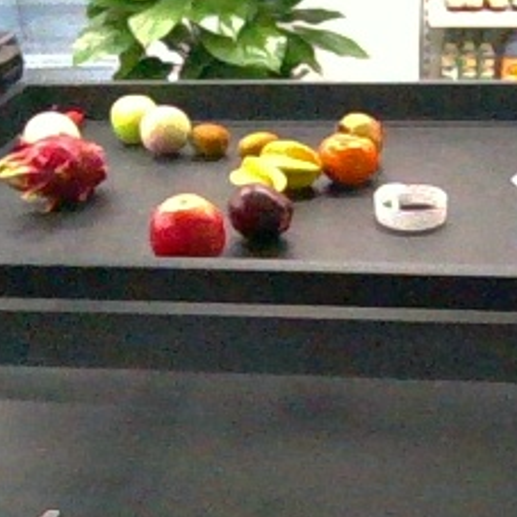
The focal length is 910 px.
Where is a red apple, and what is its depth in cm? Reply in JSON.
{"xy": [185, 228], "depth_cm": 112.5}
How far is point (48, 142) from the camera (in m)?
1.306
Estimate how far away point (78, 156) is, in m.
1.309
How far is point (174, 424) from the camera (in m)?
0.848
